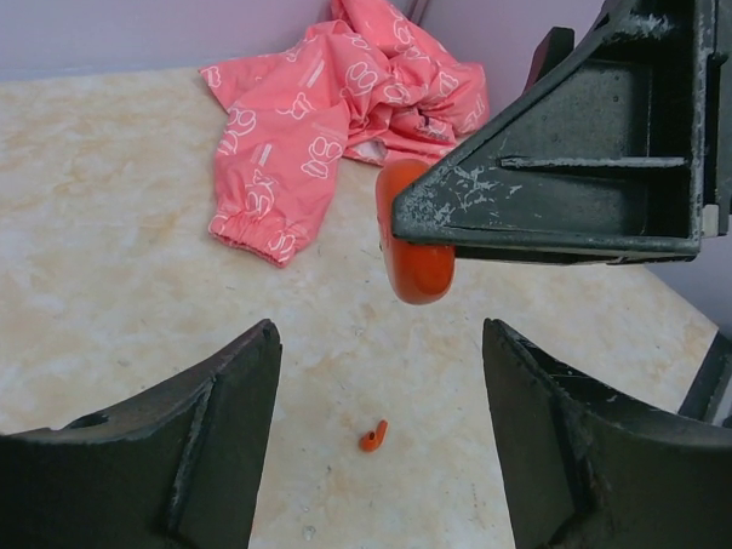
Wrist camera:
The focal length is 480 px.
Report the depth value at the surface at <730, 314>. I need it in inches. Relative to the camera, the surface at <730, 314> sits at a depth of 26 in.
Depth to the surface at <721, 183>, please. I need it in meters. The camera is separated from the surface at <721, 183> by 0.12 m.
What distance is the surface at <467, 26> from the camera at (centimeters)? Along the camera's viewing axis, the surface at <467, 26> is 78 cm out.
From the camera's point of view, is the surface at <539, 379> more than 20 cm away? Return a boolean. false
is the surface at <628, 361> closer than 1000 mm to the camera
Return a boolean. true
